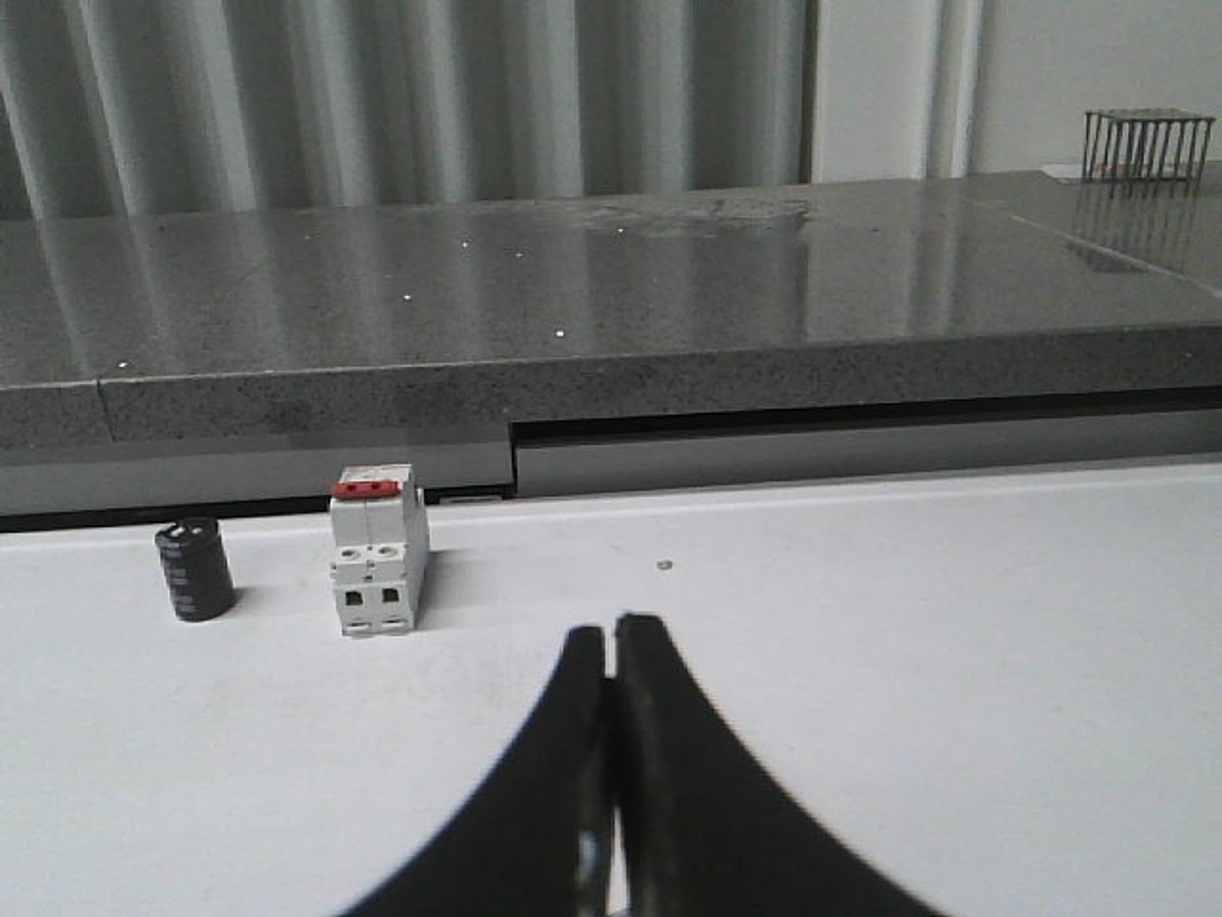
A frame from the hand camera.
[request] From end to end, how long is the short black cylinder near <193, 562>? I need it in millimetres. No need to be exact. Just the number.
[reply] 52
